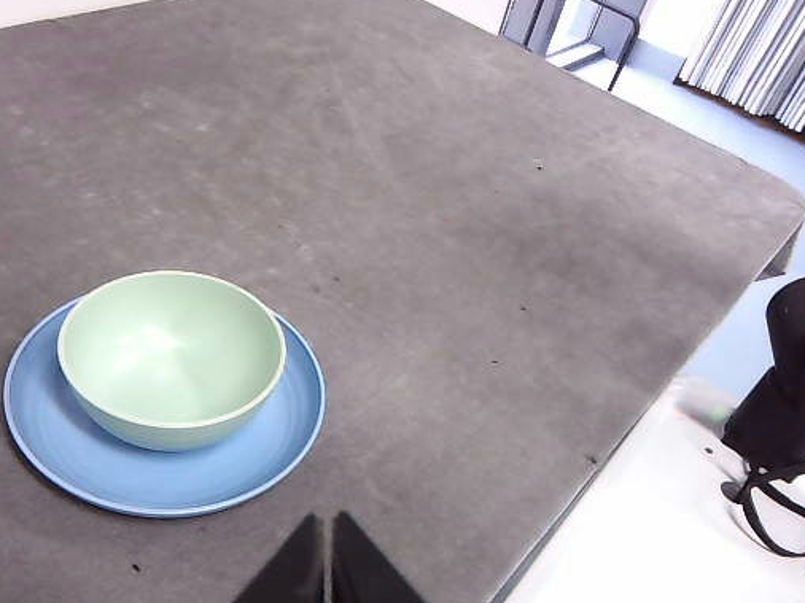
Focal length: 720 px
1. Down or up in the picture: which way must the blue plate @ 128,479 go to end up at the bowl @ 169,354?
Up.
2. Quick check: is the bowl @ 169,354 less than 30 cm wide?
Yep.
3. Which horizontal direction should the bowl @ 169,354 be moved so that it is in the centre of the image, not off to one side?
Right.
